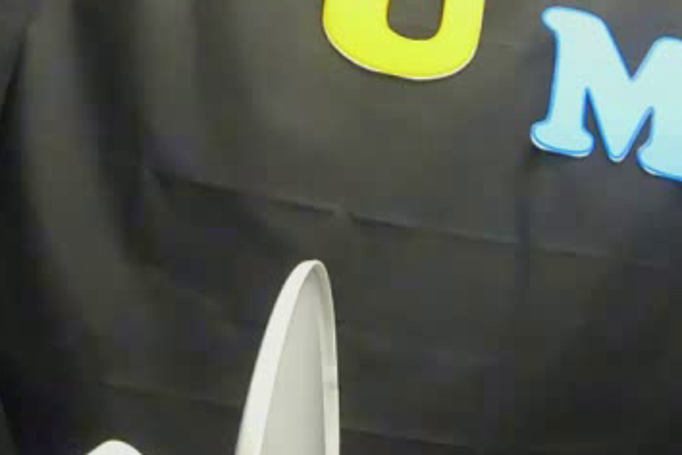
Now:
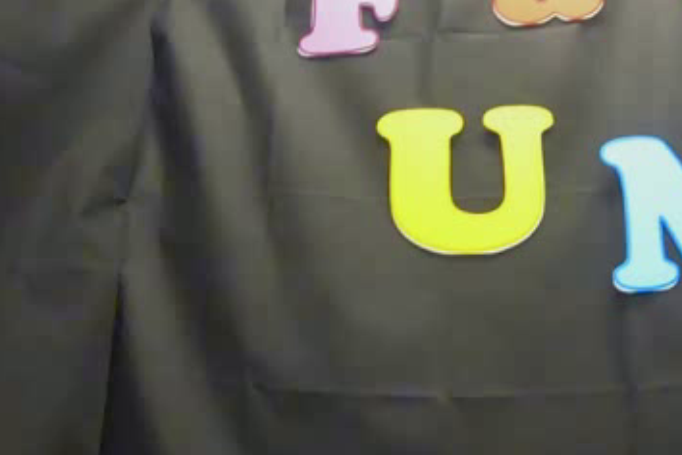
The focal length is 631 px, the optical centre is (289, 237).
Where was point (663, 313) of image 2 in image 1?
[571, 179]
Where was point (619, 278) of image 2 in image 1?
[536, 133]
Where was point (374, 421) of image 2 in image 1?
[264, 231]
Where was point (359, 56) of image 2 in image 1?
out of view
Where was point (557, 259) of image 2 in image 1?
[479, 101]
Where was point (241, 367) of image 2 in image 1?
[132, 157]
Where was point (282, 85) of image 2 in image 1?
out of view
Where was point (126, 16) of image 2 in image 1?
out of view
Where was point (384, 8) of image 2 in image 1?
out of view
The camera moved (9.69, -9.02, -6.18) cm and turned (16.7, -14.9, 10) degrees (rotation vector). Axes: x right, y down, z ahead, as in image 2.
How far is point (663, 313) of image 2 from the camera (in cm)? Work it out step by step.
Same point in image 1: (571, 179)
Lens distortion: too large to triangulate
Depth by eye ≈ 92.8 cm
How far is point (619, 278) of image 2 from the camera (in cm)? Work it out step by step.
Same point in image 1: (536, 133)
Lens distortion: too large to triangulate
Depth by eye ≈ 97.3 cm
